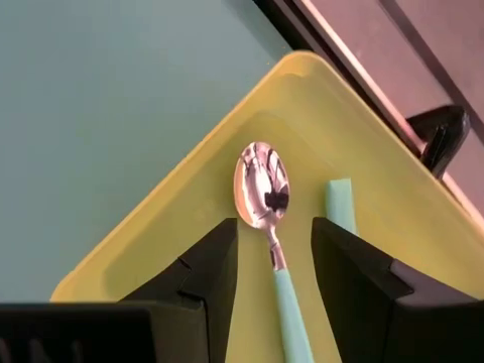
1. The yellow-green tray at x=183, y=211, left or right of the fingertips, and how much? Answer in centimetres.
For the yellow-green tray at x=183, y=211: 5.4 centimetres to the left.
2. Is the teal-handled spoon at x=268, y=218 within a radius of 4 centimetres around the gripper fingertips?
No.
3. Give me the depth of the yellow-green tray at x=183, y=211. Answer in centimetres.
I'd estimate 21.0 centimetres.
